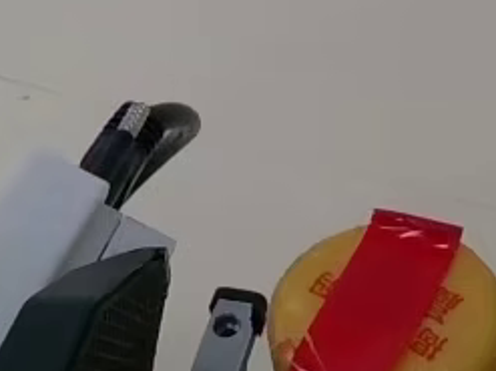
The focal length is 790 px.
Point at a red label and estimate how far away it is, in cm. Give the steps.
Location: (384, 295)
Edges: (330, 282), (416, 330)
Size in the image = √((416 − 330)² + (330 − 282)²) = 98 px
Real size ≈ 1.2 cm
Distance from the camera = focal length × real size ÷ size in the image = 790 × 1.2 ÷ 98 = 9.7 cm
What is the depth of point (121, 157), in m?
0.146
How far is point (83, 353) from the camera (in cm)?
7.2
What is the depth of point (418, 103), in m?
0.412
